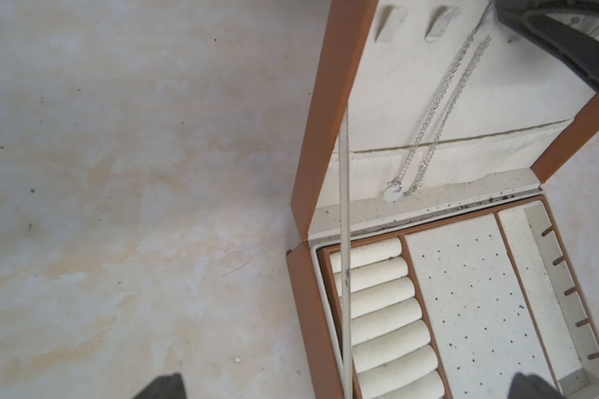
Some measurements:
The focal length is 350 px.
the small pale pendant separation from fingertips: 15.8 cm.
